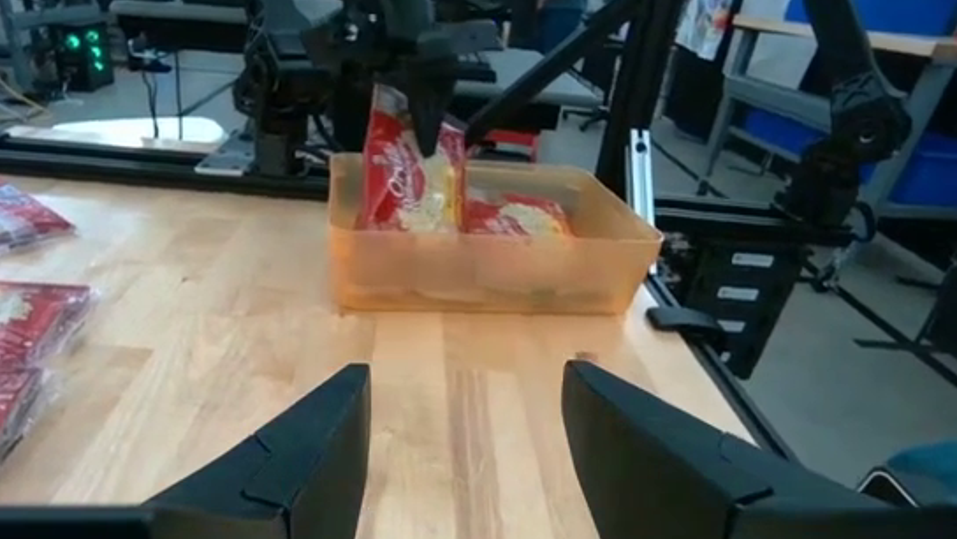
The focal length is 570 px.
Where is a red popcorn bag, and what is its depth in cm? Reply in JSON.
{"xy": [414, 182], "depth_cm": 43.5}
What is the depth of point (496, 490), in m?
0.288
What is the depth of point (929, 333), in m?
2.153
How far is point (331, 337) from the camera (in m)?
0.393
